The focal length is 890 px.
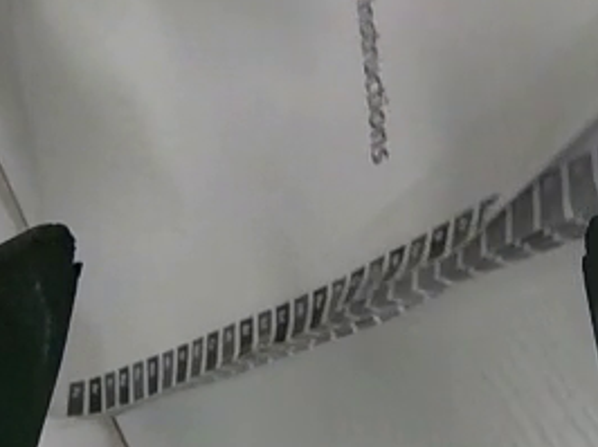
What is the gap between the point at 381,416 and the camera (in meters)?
0.267

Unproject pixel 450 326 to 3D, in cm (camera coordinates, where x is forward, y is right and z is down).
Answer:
(25.4, 4.3, 2.9)

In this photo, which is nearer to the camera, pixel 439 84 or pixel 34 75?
pixel 439 84

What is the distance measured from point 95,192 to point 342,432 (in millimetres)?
134

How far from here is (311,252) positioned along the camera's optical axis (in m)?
0.281

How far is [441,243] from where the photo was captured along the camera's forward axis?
0.679ft

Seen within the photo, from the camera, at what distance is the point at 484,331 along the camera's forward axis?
24.8 centimetres

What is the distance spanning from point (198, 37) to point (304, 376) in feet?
0.398

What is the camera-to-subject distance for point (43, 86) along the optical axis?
1.178 ft

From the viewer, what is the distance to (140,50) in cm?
32.7

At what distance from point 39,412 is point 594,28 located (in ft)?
0.549

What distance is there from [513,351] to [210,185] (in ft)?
0.391

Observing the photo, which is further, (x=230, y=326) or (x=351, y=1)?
(x=230, y=326)

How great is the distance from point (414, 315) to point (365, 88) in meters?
0.070

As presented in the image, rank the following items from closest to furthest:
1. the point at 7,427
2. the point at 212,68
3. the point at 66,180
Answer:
the point at 7,427 → the point at 212,68 → the point at 66,180

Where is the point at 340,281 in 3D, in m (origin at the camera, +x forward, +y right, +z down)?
(0.271, 0.013, 0.017)

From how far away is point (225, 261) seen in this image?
0.992 feet

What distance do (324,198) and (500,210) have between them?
91 mm

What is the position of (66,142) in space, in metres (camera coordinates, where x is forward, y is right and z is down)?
(0.350, -0.090, -0.032)

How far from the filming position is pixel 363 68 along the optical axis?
270 mm

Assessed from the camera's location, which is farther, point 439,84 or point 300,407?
point 300,407

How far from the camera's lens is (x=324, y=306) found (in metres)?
0.272

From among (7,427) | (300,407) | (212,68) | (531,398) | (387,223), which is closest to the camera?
(7,427)
